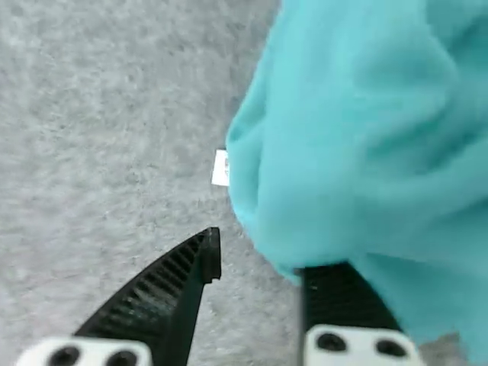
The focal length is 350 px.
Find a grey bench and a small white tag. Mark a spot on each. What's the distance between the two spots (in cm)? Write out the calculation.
Grey bench: pixel (91, 114), depth ≈ 14.1 cm
Small white tag: pixel (221, 168), depth ≈ 14.9 cm
Gap across the image ≈ 5.6 cm
Depth gap = 14.9 − 14.1 = 0.8 cm
Straight-line distance = √(gap across the image² + depth gap²) = √(5.6² + 0.8²) = 5.7 cm
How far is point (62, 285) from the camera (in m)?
0.17
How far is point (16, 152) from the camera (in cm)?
14.6
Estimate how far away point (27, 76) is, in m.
0.14
